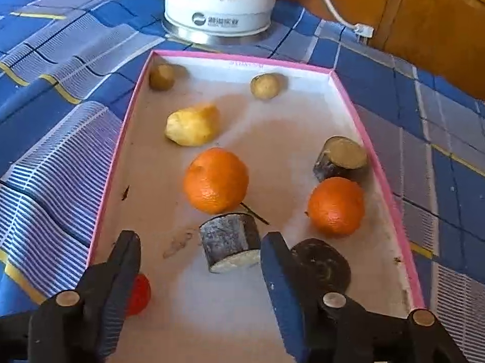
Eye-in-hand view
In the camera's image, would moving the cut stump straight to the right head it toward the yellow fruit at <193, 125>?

No

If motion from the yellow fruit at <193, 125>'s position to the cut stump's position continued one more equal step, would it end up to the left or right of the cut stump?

Right

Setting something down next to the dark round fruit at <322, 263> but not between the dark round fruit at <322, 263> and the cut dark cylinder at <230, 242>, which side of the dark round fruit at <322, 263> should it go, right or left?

Right

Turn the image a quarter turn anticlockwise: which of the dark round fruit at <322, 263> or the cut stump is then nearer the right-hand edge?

The dark round fruit

